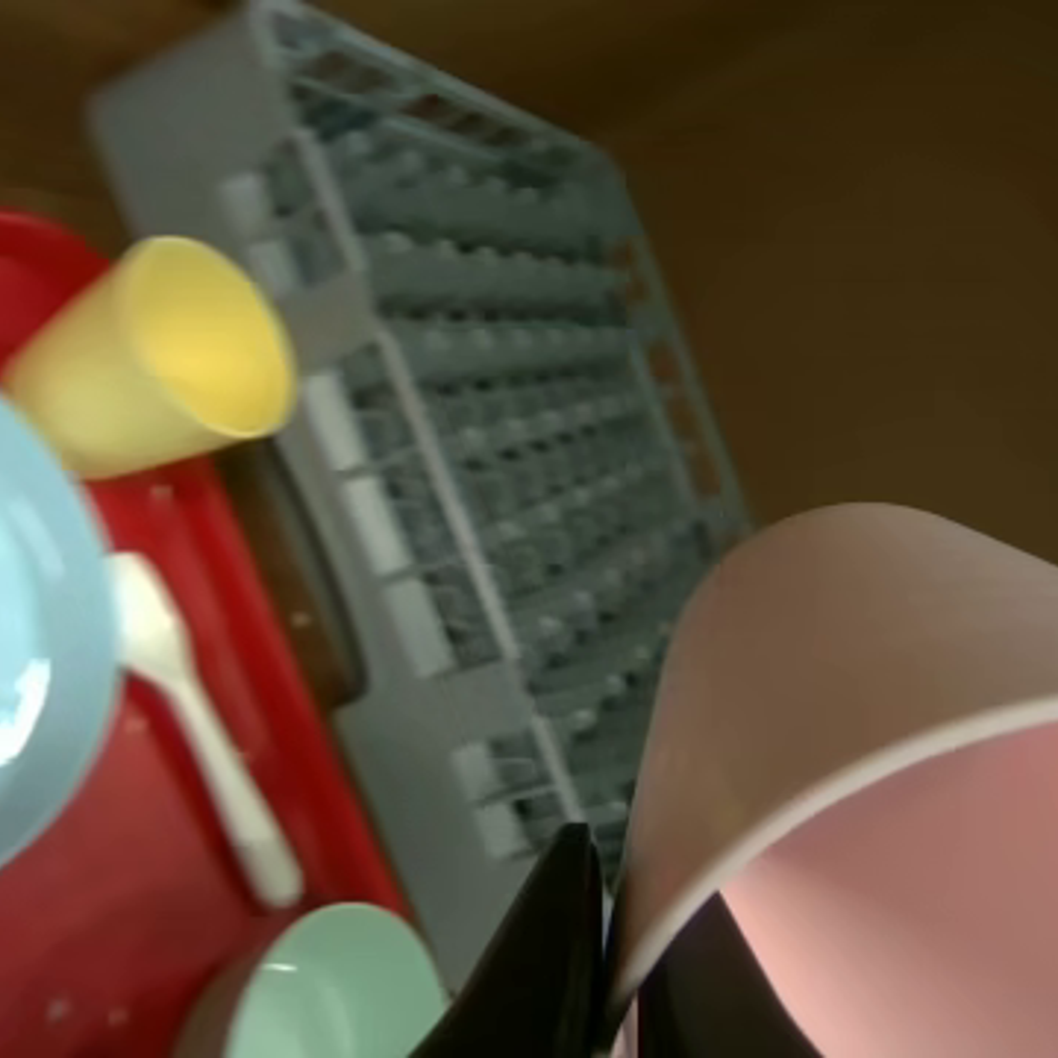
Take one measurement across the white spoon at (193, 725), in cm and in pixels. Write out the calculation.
True size: about 15.5 cm
Edges: (112, 555), (279, 905)
Size in the image = sqrt((279 - 112)^2 + (905 - 555)^2) = 388 px
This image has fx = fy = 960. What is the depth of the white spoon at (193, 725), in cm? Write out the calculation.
Depth = focal length * true size / size in the image = 960 * 15.5 / 388 = 38.4 cm
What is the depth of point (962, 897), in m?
0.128
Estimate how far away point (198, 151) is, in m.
0.424
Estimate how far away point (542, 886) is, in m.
0.078
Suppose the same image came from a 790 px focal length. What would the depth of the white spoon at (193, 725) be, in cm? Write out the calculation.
Depth = focal length * true size / size in the image = 790 * 15.5 / 388 = 31.6 cm
